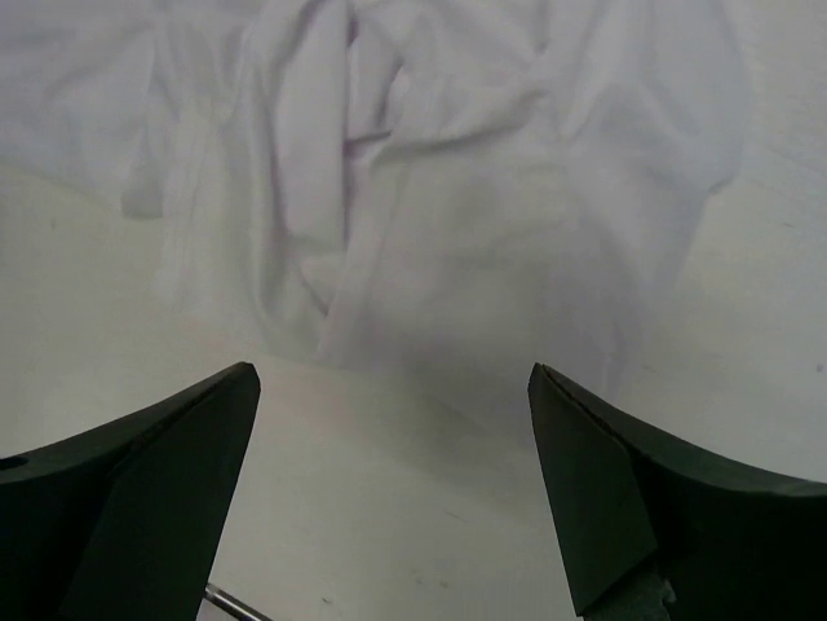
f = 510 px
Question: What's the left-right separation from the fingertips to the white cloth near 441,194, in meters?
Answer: 0.019 right

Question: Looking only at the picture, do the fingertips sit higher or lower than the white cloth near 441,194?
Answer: lower

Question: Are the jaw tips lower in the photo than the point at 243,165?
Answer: yes

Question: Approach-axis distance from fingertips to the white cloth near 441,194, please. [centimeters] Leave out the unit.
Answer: 12.1

